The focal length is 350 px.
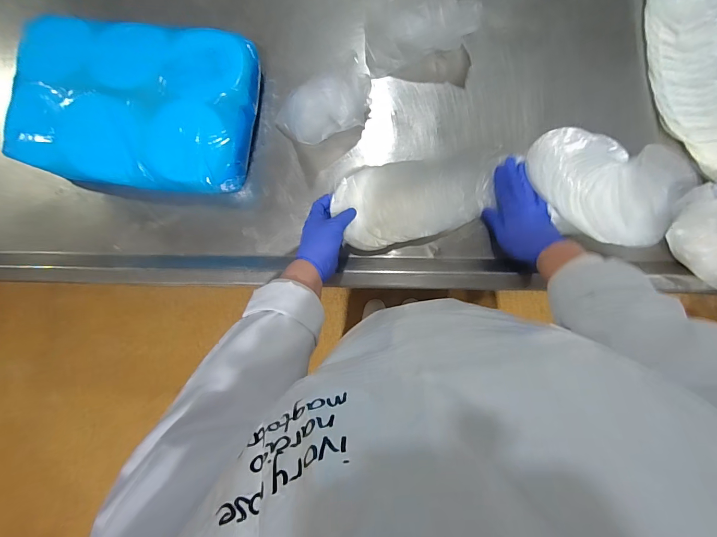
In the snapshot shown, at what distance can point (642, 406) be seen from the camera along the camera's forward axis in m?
0.164

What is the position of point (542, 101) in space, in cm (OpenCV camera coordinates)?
(31.0, -28.0, 59.5)

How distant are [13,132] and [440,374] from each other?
0.749 metres

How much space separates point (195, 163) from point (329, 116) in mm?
220

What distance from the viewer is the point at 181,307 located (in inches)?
56.53

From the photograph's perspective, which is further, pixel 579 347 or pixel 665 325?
pixel 665 325

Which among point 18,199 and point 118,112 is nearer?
point 118,112

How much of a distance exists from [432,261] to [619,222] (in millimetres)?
288

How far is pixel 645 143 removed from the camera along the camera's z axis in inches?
21.81

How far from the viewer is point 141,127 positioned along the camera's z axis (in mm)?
545

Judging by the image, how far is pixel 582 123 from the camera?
583 millimetres

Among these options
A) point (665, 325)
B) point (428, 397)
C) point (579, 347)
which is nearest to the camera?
point (428, 397)

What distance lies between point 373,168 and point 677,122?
47.9 cm

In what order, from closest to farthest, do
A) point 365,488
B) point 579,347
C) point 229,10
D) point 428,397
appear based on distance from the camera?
1. point 365,488
2. point 428,397
3. point 579,347
4. point 229,10

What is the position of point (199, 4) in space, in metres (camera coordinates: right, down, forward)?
(-0.290, -0.481, 0.637)

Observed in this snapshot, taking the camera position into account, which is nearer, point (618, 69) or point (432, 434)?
point (432, 434)

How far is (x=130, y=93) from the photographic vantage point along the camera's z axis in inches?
21.31

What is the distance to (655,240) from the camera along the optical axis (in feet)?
1.769

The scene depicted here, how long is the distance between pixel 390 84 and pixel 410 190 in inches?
7.56

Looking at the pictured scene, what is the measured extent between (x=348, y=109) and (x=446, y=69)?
191 millimetres

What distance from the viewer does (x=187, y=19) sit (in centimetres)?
62.9

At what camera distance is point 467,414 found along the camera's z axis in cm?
15.8

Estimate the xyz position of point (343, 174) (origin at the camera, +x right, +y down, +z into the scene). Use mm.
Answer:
(-24, -153, 574)
